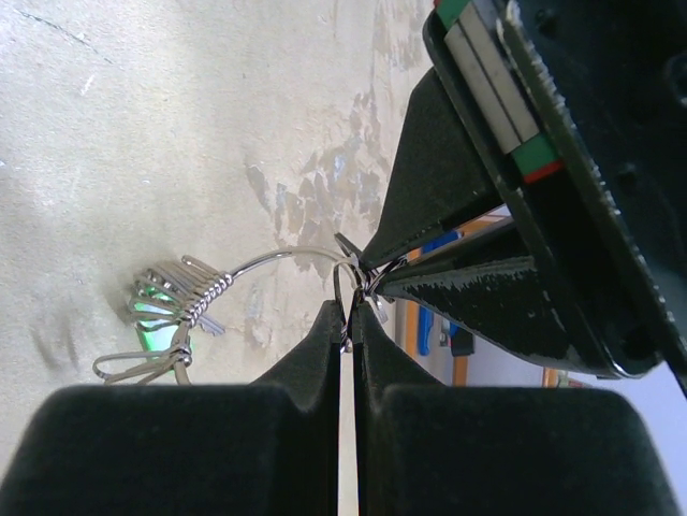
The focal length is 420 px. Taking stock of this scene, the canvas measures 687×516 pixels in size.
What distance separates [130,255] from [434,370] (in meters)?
0.423

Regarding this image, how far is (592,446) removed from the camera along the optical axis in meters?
0.031

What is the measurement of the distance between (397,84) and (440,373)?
365 millimetres

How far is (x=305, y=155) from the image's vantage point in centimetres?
30.3

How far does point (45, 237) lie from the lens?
0.171 meters

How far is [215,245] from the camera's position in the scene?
245 millimetres

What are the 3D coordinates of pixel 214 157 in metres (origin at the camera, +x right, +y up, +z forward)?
(-0.077, 0.060, 0.237)

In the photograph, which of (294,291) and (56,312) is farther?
(294,291)

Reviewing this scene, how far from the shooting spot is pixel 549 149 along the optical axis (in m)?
0.052

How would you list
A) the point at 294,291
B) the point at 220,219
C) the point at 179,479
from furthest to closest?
the point at 294,291 > the point at 220,219 > the point at 179,479

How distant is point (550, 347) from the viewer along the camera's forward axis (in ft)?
0.220

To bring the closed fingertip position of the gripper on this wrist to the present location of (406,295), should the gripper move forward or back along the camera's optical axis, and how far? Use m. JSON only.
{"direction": "back", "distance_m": 0.037}

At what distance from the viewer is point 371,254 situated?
12.1 cm

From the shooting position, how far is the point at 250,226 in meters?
0.266

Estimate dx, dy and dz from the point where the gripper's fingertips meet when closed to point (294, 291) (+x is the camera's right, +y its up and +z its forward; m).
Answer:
(-0.040, -0.005, 0.159)

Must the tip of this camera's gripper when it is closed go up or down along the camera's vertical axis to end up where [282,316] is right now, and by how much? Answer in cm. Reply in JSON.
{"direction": "down", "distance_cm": 2.2}

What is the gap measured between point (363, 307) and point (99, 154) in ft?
0.464

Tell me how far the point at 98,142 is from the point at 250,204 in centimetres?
9.5

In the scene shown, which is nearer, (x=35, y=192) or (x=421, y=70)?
(x=35, y=192)

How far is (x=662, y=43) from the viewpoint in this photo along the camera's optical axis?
4.8 cm

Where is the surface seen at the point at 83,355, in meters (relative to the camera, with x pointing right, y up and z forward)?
(-0.121, -0.041, 0.189)

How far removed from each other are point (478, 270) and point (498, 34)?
0.129 ft

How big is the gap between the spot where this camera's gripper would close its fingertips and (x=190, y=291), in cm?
10.2

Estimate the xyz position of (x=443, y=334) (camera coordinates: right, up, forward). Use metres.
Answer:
(0.107, -0.082, 0.483)

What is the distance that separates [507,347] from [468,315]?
11 millimetres

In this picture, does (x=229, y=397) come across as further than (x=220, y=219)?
No

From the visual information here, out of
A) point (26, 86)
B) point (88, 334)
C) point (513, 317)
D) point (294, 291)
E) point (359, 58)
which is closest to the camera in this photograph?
point (513, 317)
